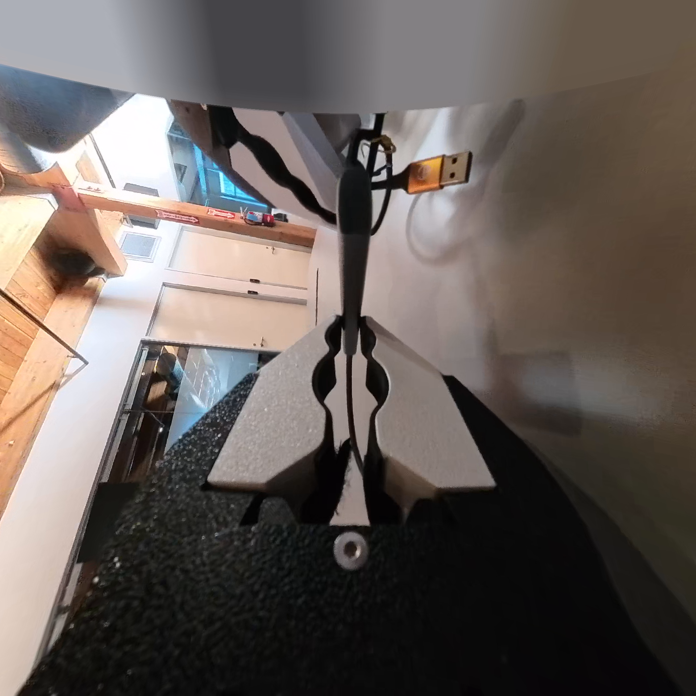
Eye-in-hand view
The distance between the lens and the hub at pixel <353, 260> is 0.10 metres.
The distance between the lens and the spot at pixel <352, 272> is 0.10 metres.
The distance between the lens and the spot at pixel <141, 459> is 3.37 metres.
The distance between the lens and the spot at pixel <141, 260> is 4.36 metres.
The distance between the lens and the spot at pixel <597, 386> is 0.08 metres.
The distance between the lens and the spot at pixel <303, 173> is 0.15 metres.
